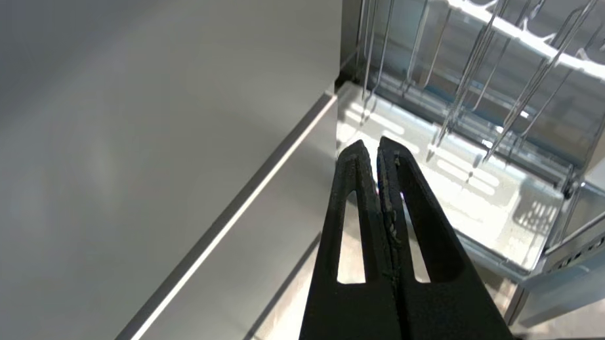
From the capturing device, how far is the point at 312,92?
41.8 centimetres

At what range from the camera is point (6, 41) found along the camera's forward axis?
0.157 m

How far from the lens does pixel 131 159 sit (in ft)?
0.800

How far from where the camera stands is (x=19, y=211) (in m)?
0.198

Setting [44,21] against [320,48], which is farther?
[320,48]

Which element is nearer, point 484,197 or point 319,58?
point 319,58

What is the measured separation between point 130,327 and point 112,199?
0.161 m

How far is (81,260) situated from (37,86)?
4.61 inches

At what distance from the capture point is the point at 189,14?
22.5 cm

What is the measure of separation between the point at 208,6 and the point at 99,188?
112 mm

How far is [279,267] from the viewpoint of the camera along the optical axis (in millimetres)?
638

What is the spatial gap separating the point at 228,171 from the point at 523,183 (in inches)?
21.24

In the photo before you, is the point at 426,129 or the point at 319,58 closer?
the point at 319,58

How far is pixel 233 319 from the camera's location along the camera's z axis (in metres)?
0.578

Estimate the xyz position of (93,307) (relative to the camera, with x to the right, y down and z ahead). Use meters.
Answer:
(-0.138, 0.091, 0.289)

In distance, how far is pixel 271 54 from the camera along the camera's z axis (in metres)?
0.317

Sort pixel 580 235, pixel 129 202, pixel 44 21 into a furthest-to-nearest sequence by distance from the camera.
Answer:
1. pixel 580 235
2. pixel 129 202
3. pixel 44 21

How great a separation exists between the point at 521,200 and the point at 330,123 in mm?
380

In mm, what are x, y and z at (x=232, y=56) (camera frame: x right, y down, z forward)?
(-43, -71, 277)

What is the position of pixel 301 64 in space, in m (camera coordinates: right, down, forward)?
(0.000, -0.089, 0.370)

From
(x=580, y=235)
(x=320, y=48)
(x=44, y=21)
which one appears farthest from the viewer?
(x=580, y=235)

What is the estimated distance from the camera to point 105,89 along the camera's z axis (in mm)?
205

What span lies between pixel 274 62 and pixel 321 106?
152 millimetres
